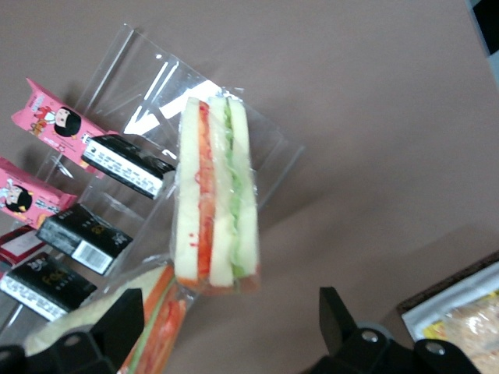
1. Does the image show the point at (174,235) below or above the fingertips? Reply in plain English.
The point at (174,235) appears above the fingertips in the image.
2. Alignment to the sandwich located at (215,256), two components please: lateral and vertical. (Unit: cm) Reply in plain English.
1.1 centimetres left and 1.3 centimetres up in the gripper frame.
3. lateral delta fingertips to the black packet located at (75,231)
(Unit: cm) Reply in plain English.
Should be 15.8 centimetres left.
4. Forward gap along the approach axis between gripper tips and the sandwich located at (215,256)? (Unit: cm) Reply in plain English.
About 1.4 centimetres.
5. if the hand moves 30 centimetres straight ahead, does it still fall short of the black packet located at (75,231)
No.
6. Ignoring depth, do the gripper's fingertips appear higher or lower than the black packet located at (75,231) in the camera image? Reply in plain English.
The gripper's fingertips are lower in the camera image.
